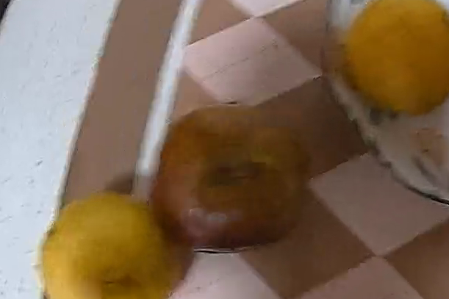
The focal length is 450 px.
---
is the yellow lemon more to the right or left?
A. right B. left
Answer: A. right
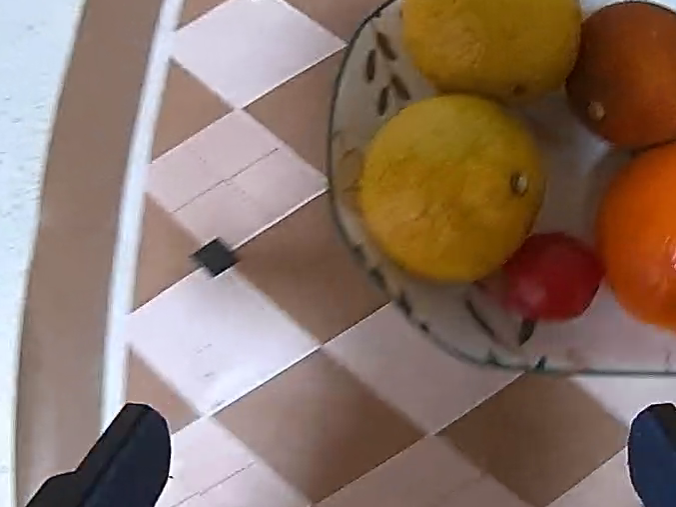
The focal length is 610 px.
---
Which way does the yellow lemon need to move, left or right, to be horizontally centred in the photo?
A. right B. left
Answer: B. left
